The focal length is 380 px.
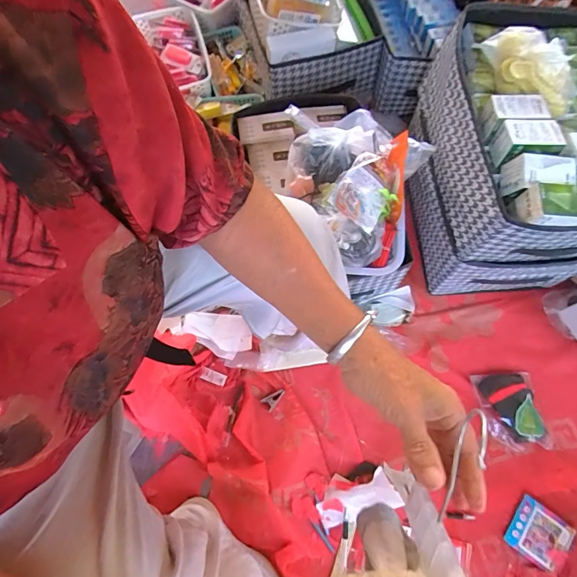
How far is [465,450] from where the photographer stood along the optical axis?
0.29 metres

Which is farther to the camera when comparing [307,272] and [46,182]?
[307,272]

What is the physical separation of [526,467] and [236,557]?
0.55 m

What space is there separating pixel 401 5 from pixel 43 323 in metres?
1.27

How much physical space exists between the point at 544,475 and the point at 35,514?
0.81 meters

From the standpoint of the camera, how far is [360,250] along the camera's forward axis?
24.14 inches

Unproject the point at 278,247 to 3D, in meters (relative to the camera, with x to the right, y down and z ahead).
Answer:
(-0.008, -0.035, 0.322)

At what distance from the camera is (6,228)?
0.16 metres

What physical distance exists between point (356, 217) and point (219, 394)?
43.5cm

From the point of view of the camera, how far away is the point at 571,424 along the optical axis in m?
0.75

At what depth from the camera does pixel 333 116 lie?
0.82 m

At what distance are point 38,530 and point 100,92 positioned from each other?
33.7 cm

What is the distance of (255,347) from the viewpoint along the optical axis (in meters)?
0.79

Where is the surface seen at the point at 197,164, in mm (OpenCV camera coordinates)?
(-65, -88, 269)

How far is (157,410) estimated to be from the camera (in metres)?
0.67

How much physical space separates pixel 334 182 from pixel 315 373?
0.38 metres

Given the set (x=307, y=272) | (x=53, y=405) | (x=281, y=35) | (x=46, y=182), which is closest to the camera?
(x=46, y=182)

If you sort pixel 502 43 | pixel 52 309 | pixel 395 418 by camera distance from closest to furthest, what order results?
pixel 52 309 → pixel 395 418 → pixel 502 43

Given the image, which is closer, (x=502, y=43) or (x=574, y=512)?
(x=502, y=43)

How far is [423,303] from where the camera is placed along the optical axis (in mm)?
840

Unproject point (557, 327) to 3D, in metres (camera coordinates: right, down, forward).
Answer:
(0.580, 0.083, 0.818)

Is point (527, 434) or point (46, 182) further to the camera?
point (527, 434)

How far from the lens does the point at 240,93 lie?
100.2cm
